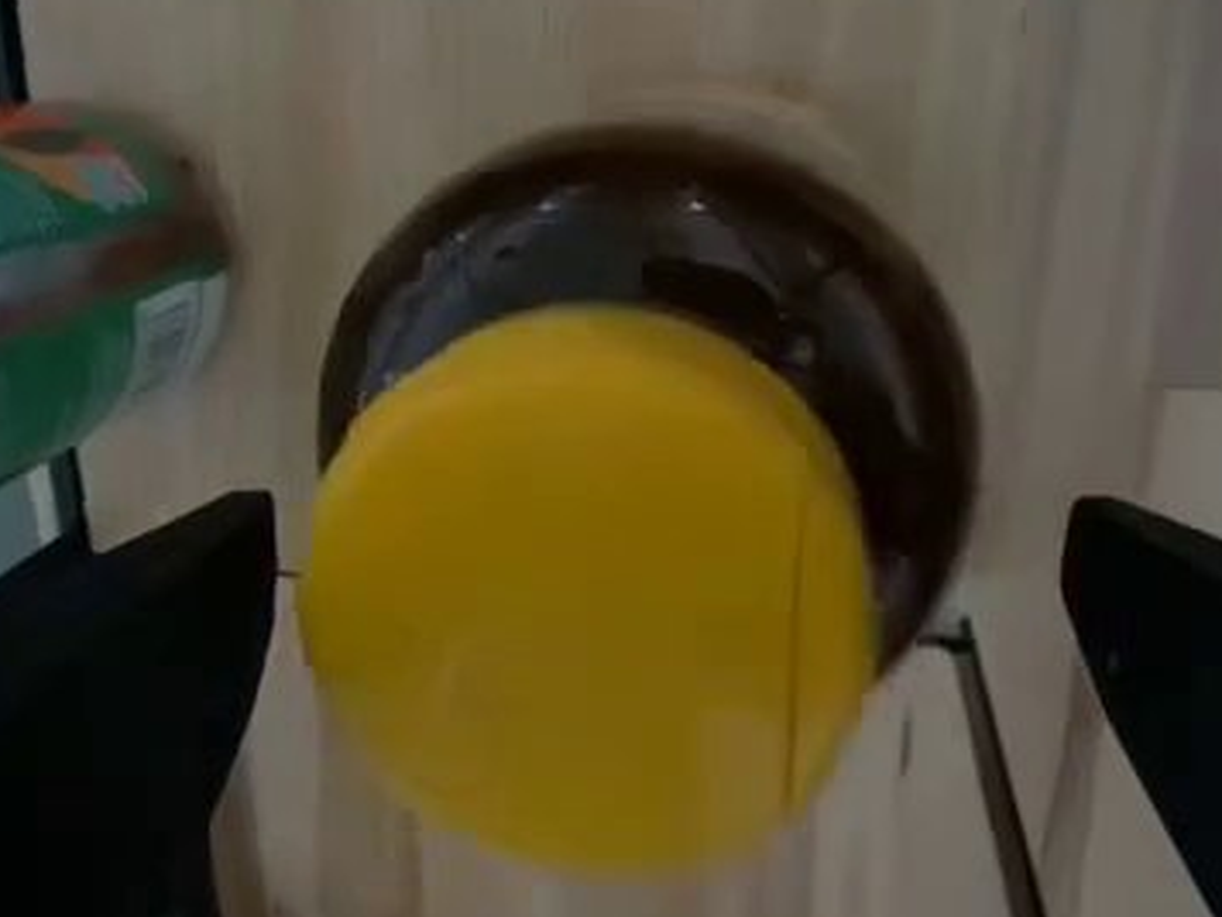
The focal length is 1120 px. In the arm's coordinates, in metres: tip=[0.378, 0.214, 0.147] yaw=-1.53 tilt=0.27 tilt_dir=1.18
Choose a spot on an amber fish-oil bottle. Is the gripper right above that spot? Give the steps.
Amber fish-oil bottle: pixel (640, 540)
Going straight down, the gripper lands at: (697, 555)
Gap right in the image ≈ 0.001 m
Gap up in the image ≈ 0.014 m
Image right, in the arm's axes = (cos(yaw), sin(yaw)) = (cos(-1.53), sin(-1.53)) = (0.041, -0.999)
Image up, in the arm's axes = (-sin(yaw), cos(yaw)) = (0.999, 0.041)
Move = gap right × image right + gap up × image up = 0.001 × (0.041, -0.999) + 0.014 × (0.999, 0.041) = (0.014, 0.000) m
Goal = tip + move = (0.378, 0.214) + (0.014, 0.000) = (0.392, 0.214) m
Length of the move = √(0.014² + 0.000²) = 0.014 m
Lined up (within 0.02 m)? 0.014 < 0.02, so yes
